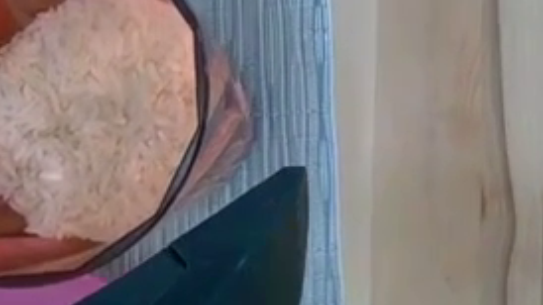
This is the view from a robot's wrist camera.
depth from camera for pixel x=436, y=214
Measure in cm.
25.3
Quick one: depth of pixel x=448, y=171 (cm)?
25.2
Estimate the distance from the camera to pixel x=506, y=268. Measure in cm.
24.7
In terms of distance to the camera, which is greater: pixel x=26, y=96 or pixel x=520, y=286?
pixel x=520, y=286
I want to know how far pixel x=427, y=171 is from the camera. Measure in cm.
25.4
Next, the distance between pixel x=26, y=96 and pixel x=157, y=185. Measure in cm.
5.1
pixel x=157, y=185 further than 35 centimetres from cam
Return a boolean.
False
